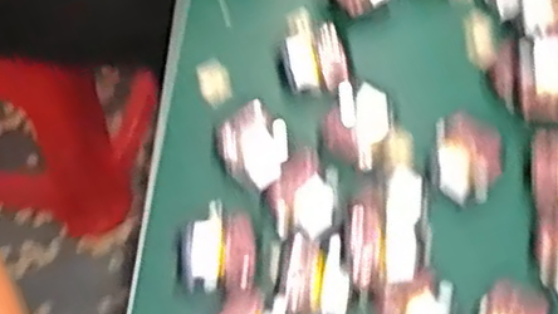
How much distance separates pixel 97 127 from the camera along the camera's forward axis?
1.220 metres

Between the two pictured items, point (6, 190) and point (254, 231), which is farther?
point (6, 190)

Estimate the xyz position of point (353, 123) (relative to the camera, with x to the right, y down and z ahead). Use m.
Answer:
(0.044, -0.020, 0.493)

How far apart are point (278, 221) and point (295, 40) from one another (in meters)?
0.117

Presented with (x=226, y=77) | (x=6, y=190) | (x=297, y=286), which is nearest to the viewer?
(x=297, y=286)

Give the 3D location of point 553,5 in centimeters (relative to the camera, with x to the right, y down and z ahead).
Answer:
(17.1, -9.5, 53.0)

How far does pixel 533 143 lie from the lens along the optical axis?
49.4cm

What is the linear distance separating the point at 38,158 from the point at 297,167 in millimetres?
881

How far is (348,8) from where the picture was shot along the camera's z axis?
20.82 inches

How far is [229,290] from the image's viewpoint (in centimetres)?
44.3

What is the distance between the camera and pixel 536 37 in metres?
0.518

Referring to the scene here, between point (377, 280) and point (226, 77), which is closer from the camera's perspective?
point (377, 280)

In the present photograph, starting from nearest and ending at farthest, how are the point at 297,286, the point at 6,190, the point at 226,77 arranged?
the point at 297,286, the point at 226,77, the point at 6,190

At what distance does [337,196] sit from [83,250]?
0.819 m

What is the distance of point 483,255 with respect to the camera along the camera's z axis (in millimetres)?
469

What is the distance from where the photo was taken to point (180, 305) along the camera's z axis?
440mm

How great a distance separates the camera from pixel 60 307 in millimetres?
1171

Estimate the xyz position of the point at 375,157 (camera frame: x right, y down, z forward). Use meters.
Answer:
(0.055, 0.000, 0.484)

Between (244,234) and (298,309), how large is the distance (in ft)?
0.164

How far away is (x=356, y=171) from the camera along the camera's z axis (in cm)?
48.1

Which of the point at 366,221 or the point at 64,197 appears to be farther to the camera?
the point at 64,197

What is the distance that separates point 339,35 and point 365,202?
11.2 centimetres

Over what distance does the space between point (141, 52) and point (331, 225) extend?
306 mm
